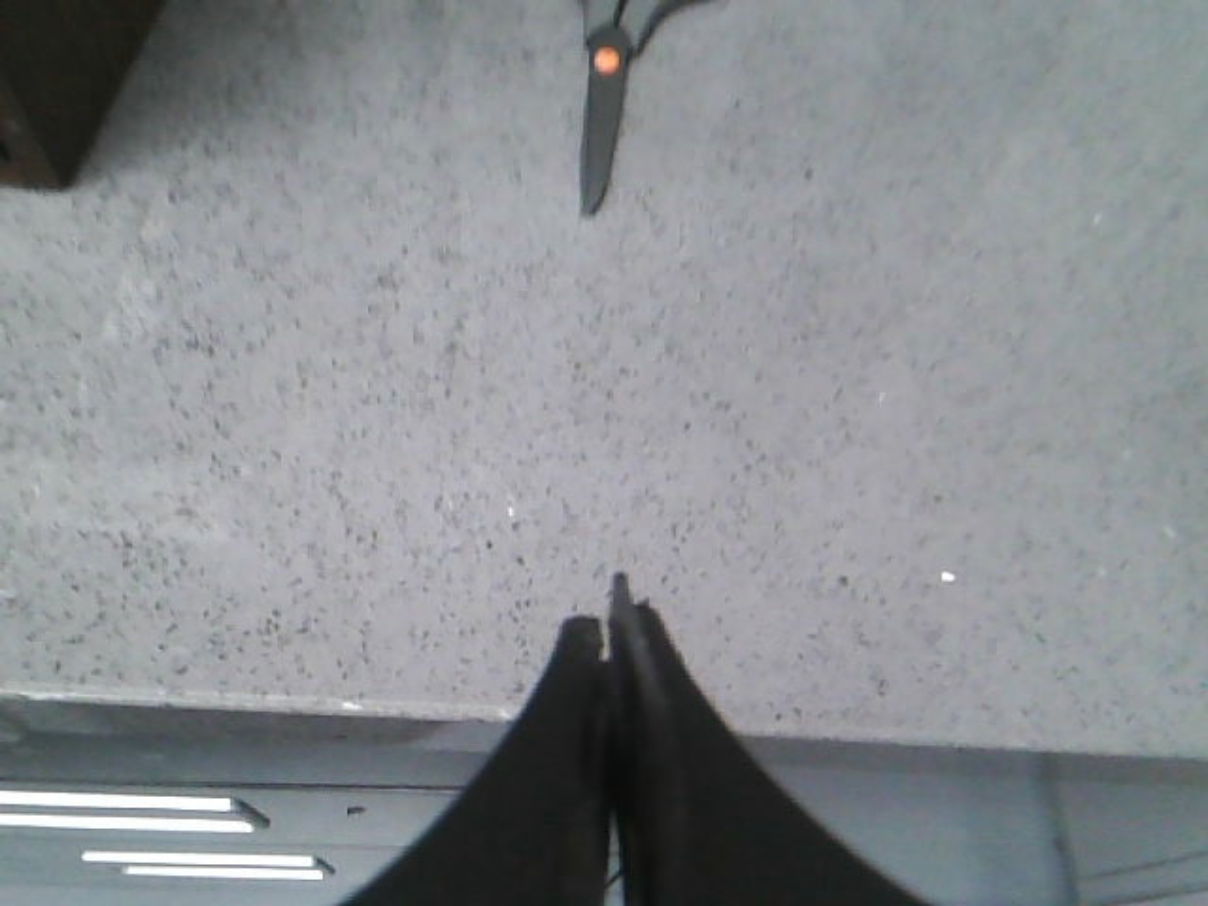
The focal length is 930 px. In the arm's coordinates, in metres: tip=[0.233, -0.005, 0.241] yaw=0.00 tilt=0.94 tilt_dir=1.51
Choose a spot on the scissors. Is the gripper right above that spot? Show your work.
Scissors: at (627, 36)
Spot straight below the gripper: (580, 864)
Gap right in the image: about 0.019 m
Gap up in the image: about 0.313 m
Image right, in the arm's axes = (cos(yaw), sin(yaw)) = (cos(0.00), sin(0.00)) = (1.000, 0.000)
Image up, in the arm's axes = (-sin(yaw), cos(yaw)) = (0.000, 1.000)
Move = gap right * image right + gap up * image up = 0.019 * (1.000, 0.000) + 0.313 * (0.000, 1.000) = (0.019, 0.313) m
New position = tip + move = (0.233, -0.005) + (0.019, 0.313) = (0.252, 0.308) m
Distance to move = sqrt(0.019^2 + 0.313^2) = 0.314 m
Lined up (within 0.02 m)? 0.314 >= 0.02, so no
